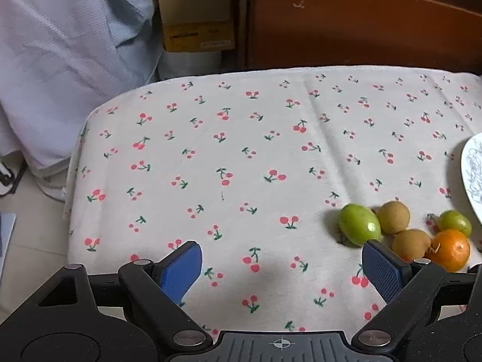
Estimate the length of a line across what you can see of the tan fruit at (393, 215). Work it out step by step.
Real span ≈ 2.5 cm
Opposite edges: (389, 201), (399, 232)
Span in the image = √((399 − 389)² + (232 − 201)²) = 33 px
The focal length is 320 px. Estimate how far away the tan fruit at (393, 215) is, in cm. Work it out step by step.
Depth = focal length × real span / span in the image = 320 × 2.5 / 33 = 24.2 cm
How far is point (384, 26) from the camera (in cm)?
38.4
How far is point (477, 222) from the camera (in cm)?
24.6
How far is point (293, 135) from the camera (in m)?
0.297
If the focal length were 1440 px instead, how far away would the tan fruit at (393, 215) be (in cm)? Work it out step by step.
Depth = focal length × real span / span in the image = 1440 × 2.5 / 33 = 109.1 cm
